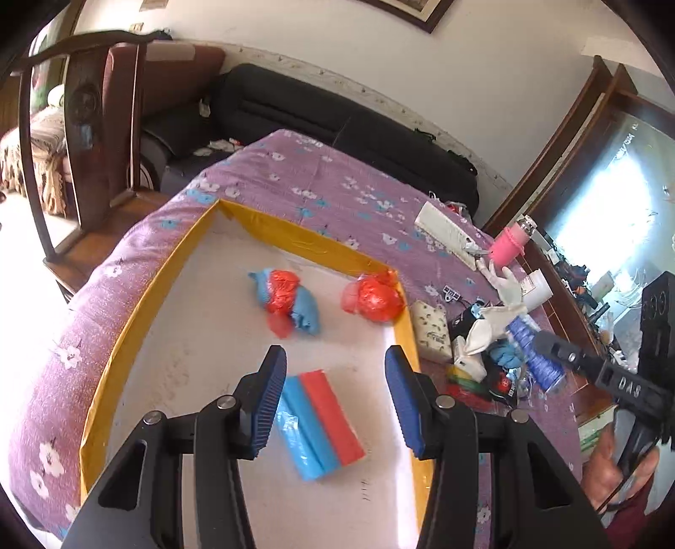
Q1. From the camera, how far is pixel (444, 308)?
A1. About 38.8 centimetres from the camera.

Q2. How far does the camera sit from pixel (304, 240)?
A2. About 29.1 centimetres from the camera.

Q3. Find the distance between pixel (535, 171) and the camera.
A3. I'd estimate 128.4 centimetres.

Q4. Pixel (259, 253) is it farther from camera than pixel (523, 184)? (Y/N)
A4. N

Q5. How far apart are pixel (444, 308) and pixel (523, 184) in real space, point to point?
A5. About 168.3 centimetres.

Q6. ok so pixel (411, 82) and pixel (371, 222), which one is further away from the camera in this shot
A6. Pixel (411, 82) is further away.

